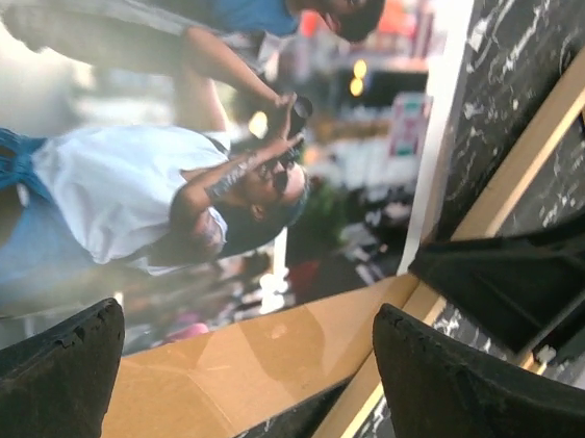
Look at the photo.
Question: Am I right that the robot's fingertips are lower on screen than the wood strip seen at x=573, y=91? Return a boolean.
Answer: true

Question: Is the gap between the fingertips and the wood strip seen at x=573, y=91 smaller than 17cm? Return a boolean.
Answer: false

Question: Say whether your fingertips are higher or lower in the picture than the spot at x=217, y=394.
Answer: higher

